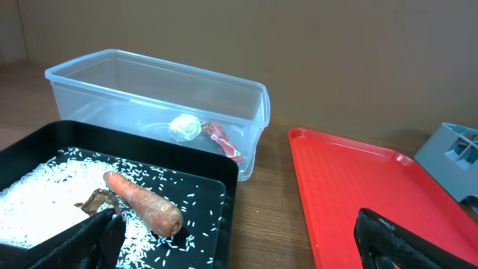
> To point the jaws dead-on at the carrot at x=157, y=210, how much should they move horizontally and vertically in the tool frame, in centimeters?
The in-plane displacement from the gripper axis to the carrot at x=157, y=210 amounts to 9 centimeters to the left and 11 centimeters down.
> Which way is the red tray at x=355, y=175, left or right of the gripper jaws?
The red tray at x=355, y=175? right.
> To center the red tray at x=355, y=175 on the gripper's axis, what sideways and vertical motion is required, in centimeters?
The gripper should go 22 centimeters to the right and 20 centimeters down.
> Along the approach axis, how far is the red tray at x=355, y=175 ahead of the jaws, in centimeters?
About 31 centimeters along the axis.
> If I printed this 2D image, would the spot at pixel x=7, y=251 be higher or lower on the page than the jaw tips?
The spot at pixel x=7, y=251 is lower in the 2D image.
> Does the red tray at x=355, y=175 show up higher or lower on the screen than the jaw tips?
In the 2D image, the red tray at x=355, y=175 appears higher than the jaw tips.
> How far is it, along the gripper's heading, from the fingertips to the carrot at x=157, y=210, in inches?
The carrot at x=157, y=210: 5 inches.
